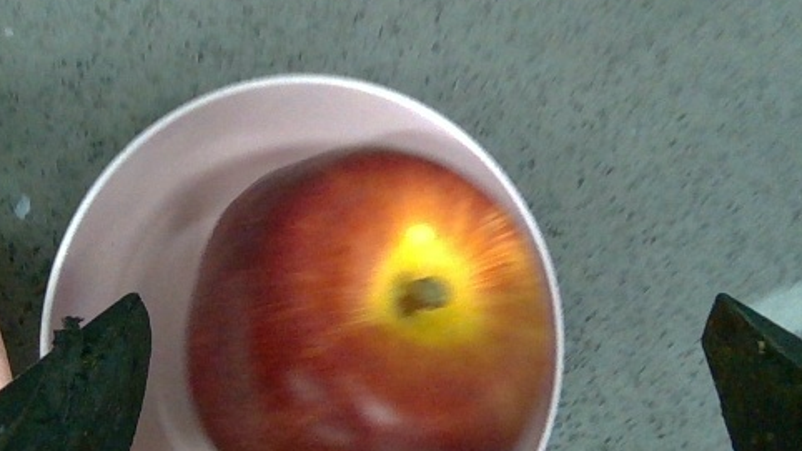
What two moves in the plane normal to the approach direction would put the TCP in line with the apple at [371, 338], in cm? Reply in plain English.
Adjust 0.8 cm to the left and 1.3 cm down.
